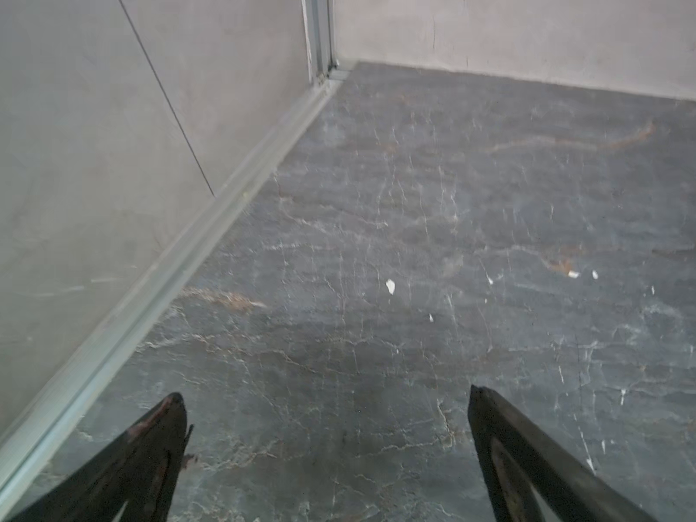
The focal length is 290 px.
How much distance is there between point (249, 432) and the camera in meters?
0.169

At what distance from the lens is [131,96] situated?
22.4 centimetres

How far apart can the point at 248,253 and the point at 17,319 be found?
0.534 ft

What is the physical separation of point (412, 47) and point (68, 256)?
466mm

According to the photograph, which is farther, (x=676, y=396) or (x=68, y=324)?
(x=68, y=324)

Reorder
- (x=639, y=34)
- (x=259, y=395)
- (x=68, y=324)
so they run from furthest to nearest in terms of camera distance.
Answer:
(x=639, y=34)
(x=68, y=324)
(x=259, y=395)

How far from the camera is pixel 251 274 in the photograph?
226 mm

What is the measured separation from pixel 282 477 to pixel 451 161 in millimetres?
275

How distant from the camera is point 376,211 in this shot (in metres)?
0.258

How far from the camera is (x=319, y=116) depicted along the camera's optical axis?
344 millimetres

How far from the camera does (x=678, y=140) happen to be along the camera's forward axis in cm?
29.5

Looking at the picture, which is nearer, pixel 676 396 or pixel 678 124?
pixel 676 396

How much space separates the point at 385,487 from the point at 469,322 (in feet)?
0.341

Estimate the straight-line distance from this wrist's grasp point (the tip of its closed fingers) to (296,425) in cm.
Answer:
8.8

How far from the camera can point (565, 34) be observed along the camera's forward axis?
0.351m

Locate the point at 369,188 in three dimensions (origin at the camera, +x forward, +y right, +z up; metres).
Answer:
(0.274, 0.020, 0.064)

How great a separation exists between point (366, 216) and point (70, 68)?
232 millimetres

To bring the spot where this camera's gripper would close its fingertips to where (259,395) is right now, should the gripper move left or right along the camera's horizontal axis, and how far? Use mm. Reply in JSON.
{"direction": "left", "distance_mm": 48}

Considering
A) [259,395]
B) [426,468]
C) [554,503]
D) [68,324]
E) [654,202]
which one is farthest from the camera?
[654,202]

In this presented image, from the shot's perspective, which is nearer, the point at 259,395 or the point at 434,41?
the point at 259,395

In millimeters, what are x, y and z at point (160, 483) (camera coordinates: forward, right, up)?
(82, -53, -58)

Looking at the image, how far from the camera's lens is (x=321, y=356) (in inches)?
7.53

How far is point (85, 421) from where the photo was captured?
17.3 centimetres

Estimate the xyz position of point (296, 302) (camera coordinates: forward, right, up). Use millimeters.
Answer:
(212, -38, -28)

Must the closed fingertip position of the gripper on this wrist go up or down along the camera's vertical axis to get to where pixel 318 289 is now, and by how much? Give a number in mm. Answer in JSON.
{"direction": "up", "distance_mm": 27}

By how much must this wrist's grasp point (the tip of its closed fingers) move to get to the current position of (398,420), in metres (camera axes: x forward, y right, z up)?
(0.075, 0.034, -0.037)

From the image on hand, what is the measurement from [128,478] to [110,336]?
23.0 centimetres
